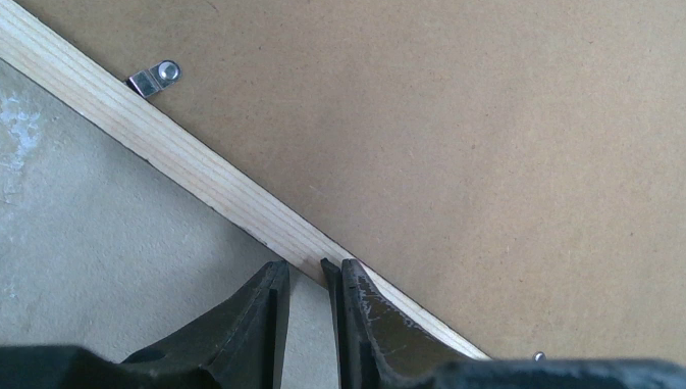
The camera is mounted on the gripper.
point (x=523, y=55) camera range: 8 in
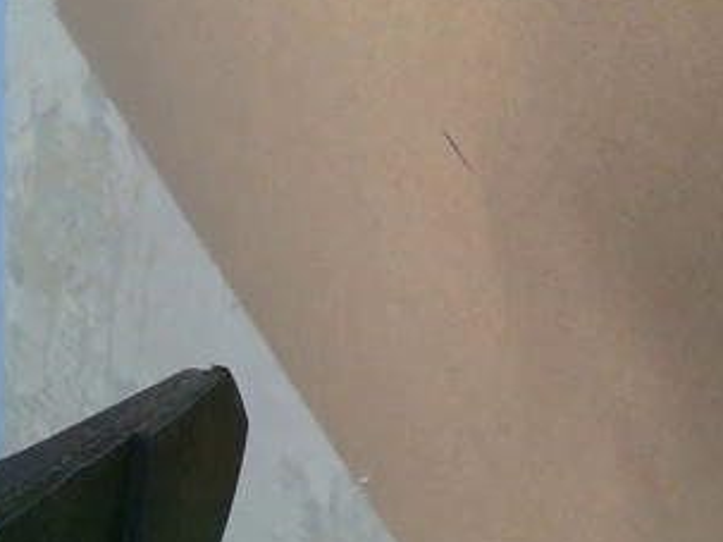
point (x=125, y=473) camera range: 5 in
